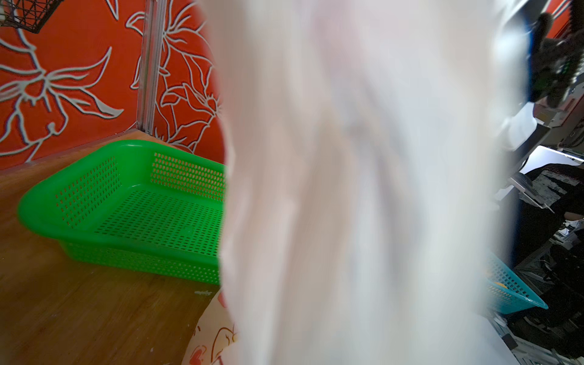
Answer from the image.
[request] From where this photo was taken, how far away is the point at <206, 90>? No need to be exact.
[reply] 0.65 m
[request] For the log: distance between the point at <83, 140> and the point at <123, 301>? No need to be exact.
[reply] 0.44 m
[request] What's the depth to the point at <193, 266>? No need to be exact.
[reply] 0.32 m
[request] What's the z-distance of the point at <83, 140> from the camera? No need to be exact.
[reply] 0.52 m
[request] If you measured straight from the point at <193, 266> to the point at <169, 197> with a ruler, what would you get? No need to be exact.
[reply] 0.22 m
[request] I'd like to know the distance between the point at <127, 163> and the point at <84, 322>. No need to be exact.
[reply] 0.27 m
